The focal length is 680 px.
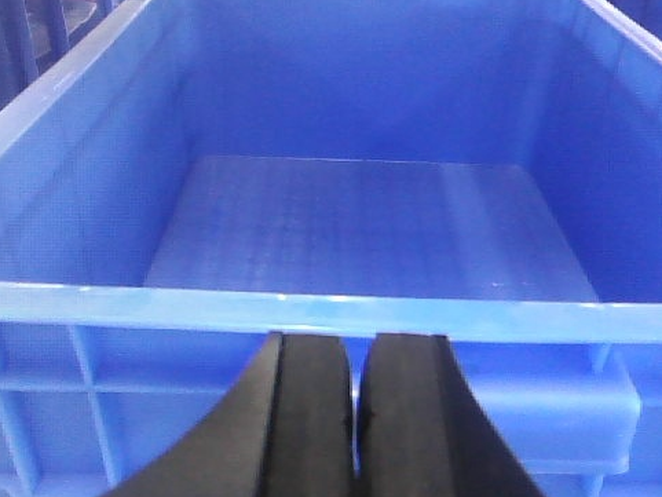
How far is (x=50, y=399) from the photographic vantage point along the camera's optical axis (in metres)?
0.201

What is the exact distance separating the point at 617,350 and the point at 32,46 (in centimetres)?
69.1

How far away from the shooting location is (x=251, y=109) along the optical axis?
57.2 centimetres

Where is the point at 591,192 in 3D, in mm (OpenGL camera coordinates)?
(171, 37, -448)

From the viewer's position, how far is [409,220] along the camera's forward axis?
1.692ft

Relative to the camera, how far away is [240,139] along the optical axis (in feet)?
1.925

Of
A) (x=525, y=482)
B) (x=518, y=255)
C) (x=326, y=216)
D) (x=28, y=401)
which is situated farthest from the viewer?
(x=326, y=216)

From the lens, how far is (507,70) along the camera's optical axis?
0.549 meters

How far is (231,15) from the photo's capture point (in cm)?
53.1

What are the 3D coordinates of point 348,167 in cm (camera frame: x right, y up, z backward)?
(1.6, 7.1, -58.6)

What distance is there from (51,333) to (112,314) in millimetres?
22

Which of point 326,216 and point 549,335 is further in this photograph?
point 326,216

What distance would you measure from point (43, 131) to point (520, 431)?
0.214 metres

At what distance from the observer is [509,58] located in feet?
1.782

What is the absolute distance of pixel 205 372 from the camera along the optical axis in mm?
193

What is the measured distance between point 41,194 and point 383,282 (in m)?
0.231

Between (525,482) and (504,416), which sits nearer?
(525,482)

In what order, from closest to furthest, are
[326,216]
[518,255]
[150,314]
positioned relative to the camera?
[150,314]
[518,255]
[326,216]

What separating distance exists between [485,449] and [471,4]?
1.621 ft

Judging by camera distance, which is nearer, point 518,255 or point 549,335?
point 549,335

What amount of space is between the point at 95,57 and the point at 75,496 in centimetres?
21.3

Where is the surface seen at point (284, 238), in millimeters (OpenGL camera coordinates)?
(-34, 7, -489)

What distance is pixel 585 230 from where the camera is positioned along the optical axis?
458mm
